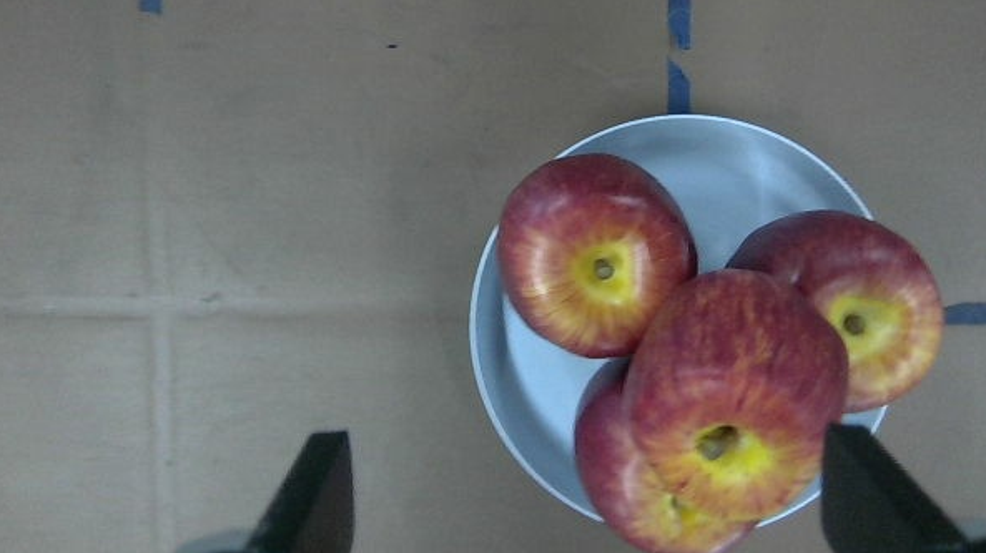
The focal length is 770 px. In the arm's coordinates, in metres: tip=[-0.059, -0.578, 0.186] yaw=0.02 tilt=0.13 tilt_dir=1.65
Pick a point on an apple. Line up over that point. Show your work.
Apple: pixel (863, 276)
Spot straight below the gripper: (565, 339)
Gap right in the picture ≈ 0.104 m
Gap up in the picture ≈ 0.021 m
Picture right, in the arm's axes = (cos(yaw), sin(yaw)) = (cos(0.02), sin(0.02)) = (1.000, 0.020)
Picture up, in the arm's axes = (-sin(yaw), cos(yaw)) = (-0.020, 1.000)
Move = gap right × picture right + gap up × picture up = 0.104 × (1.000, 0.020) + 0.021 × (-0.020, 1.000) = (0.104, 0.023) m
New position = tip + move = (-0.059, -0.578) + (0.104, 0.023) = (0.045, -0.555) m
Distance to move = √(0.104² + 0.023²) = 0.107 m
Lined up before moving (within 0.02 m)? 0.107 ≥ 0.02, so no
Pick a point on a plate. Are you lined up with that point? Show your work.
Plate: pixel (734, 175)
Spot straight below the gripper: (565, 339)
Gap right in the picture ≈ 0.076 m
Gap up in the picture ≈ 0.058 m
Picture right, in the arm's axes = (cos(yaw), sin(yaw)) = (cos(0.02), sin(0.02)) = (1.000, 0.020)
Picture up, in the arm's axes = (-sin(yaw), cos(yaw)) = (-0.020, 1.000)
Move = gap right × picture right + gap up × picture up = 0.076 × (1.000, 0.020) + 0.058 × (-0.020, 1.000) = (0.075, 0.060) m
New position = tip + move = (-0.059, -0.578) + (0.075, 0.060) = (0.016, -0.518) m
Distance to move = √(0.075² + 0.060²) = 0.096 m
Lined up (within 0.02 m)? 0.096 ≥ 0.02, so no
